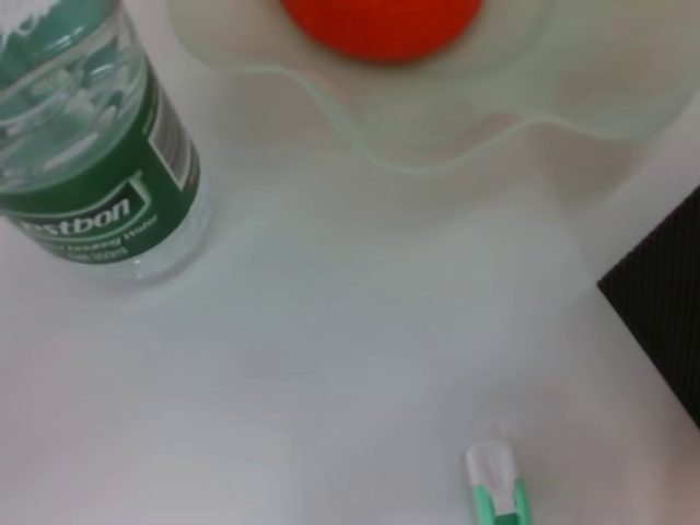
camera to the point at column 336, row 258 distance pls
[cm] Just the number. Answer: 23.5
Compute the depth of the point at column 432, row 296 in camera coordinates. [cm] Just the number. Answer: 23.0
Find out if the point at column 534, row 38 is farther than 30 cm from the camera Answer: No.
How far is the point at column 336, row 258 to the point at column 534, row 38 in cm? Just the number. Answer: 11.8
